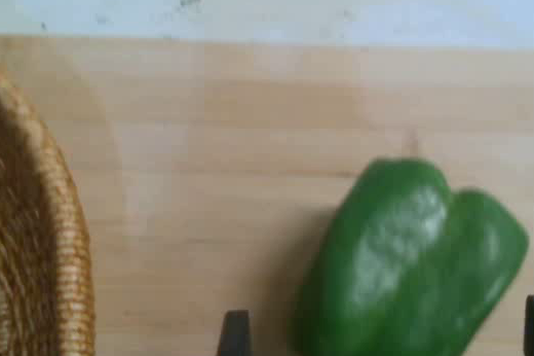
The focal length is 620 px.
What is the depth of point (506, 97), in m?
0.31
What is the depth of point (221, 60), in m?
0.31
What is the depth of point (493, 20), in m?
0.32
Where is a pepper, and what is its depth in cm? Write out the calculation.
Pixel: (409, 282)
Opposite edges: (326, 232), (476, 332)
Size in the image = sqrt((476 - 326)^2 + (332 - 232)^2) = 180 px
Real size ≈ 6.1 cm
Distance = focal length * real size / size in the image = 620 * 6.1 / 180 = 21.0 cm
